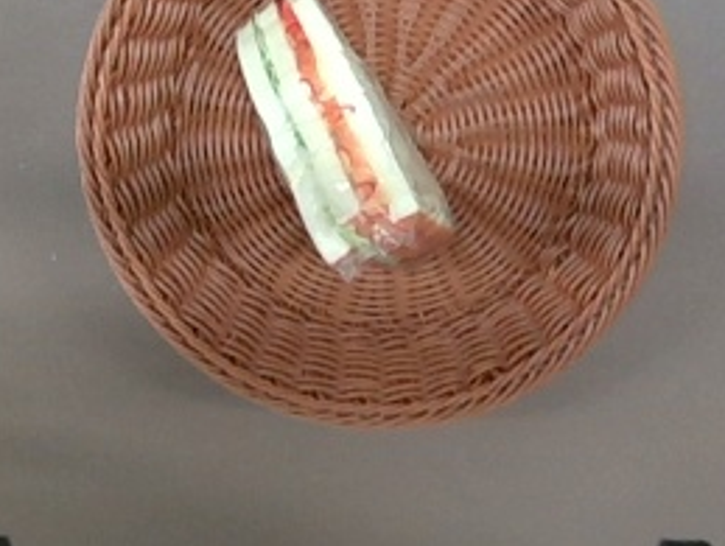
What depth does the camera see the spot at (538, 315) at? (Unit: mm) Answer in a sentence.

The spot at (538, 315) is at a depth of 566 millimeters.

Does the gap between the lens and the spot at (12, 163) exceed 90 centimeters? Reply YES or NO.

NO

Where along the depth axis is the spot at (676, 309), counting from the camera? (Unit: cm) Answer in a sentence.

The spot at (676, 309) lies at roughly 59.8 centimeters from the camera.

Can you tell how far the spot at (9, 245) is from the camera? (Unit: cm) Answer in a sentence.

From the lens, the spot at (9, 245) is about 60.6 centimeters away.

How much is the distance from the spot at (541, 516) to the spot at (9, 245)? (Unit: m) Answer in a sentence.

Measured in 3D, the distance from the spot at (541, 516) to the spot at (9, 245) is 0.338 meters.

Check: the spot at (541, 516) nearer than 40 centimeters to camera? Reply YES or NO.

NO

